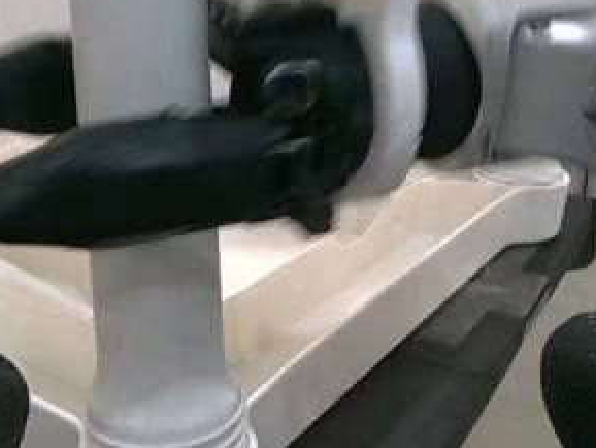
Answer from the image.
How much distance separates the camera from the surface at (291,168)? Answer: The camera is 0.195 metres from the surface at (291,168).
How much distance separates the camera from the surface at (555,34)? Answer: The camera is 0.241 metres from the surface at (555,34).
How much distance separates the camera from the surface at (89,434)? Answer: The camera is 0.239 metres from the surface at (89,434).
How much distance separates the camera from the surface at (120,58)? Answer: The camera is 0.194 metres from the surface at (120,58).
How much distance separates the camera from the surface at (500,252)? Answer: The camera is 0.487 metres from the surface at (500,252).
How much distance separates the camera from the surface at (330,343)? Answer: The camera is 0.314 metres from the surface at (330,343).
